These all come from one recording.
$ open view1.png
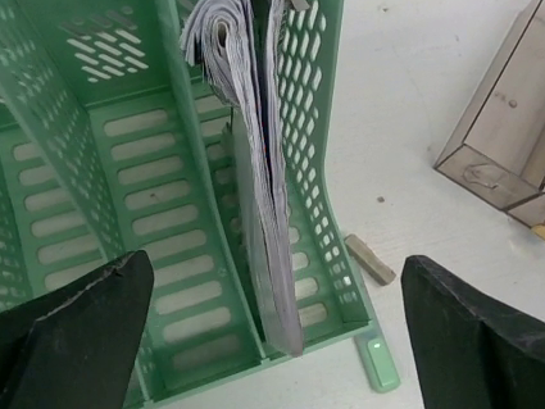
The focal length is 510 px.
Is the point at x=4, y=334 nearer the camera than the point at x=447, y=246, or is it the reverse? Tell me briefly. The closer one is the point at x=4, y=334.
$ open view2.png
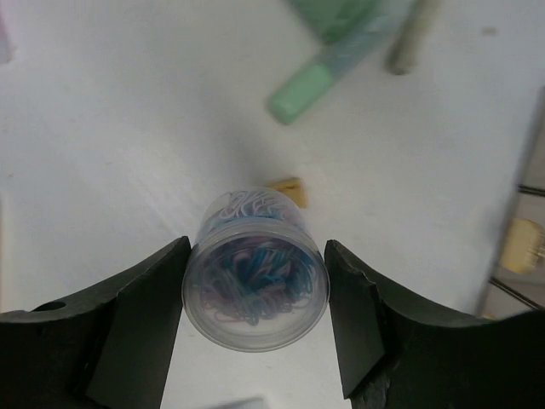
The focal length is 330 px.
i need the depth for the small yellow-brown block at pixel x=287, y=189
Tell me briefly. Around 0.248 m.
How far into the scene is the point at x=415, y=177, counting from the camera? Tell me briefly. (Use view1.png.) 0.478 m from the camera.
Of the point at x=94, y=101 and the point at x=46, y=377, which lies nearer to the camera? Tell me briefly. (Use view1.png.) It's the point at x=46, y=377.
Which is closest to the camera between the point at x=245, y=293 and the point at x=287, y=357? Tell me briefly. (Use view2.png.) the point at x=245, y=293
